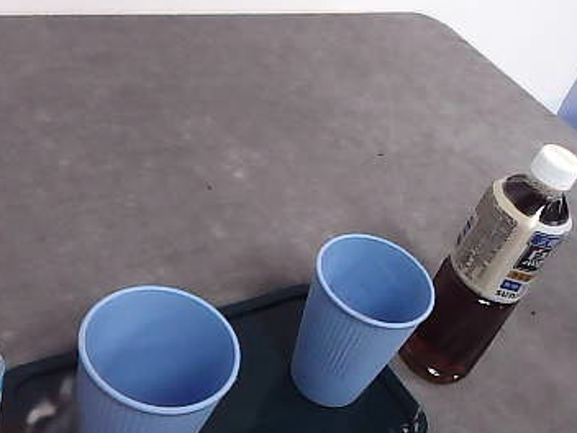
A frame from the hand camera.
Prompt: Which way in the image, up or down, should the robot move the bottle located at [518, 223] to put it at the blue cup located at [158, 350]?
Response: Down.

Prompt: Horizontal position check: is the blue cup right or left of the bottle in the image?
Response: Left.

